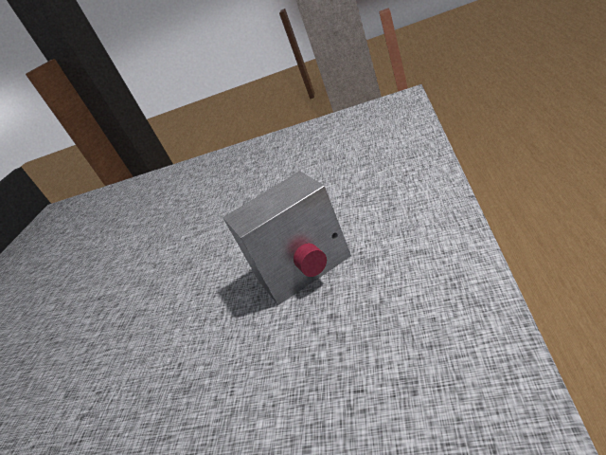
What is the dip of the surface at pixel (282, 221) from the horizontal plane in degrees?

90°

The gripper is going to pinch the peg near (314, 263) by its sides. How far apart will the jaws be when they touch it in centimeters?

3.1 centimetres

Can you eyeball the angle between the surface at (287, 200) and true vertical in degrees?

90°

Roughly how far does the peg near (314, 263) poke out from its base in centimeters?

1.9 centimetres

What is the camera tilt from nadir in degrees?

57°

